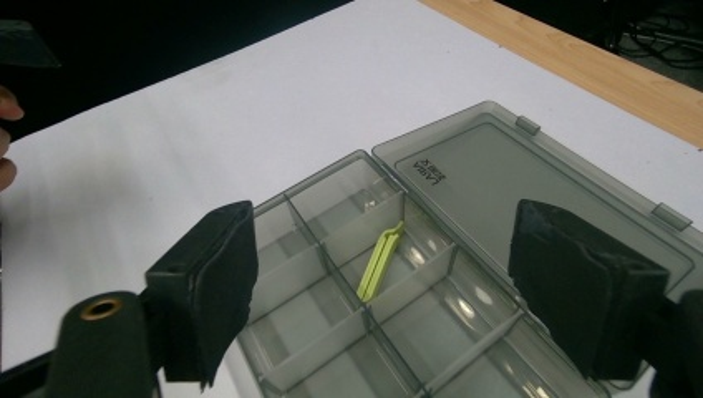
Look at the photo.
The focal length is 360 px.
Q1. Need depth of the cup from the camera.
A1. I don't see any cup in this image.

